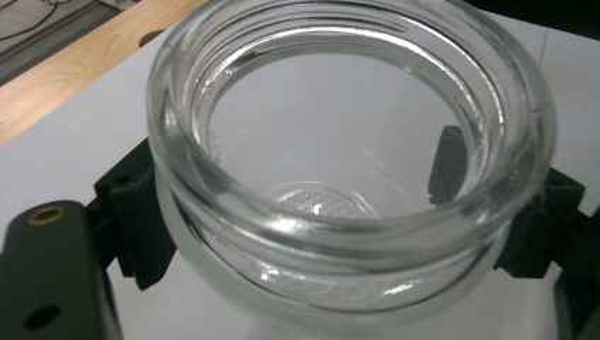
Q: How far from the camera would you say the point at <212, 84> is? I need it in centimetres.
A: 12.3
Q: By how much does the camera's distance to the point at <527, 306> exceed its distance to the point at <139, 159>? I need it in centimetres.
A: 12.2
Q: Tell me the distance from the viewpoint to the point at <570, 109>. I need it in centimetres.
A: 31.1
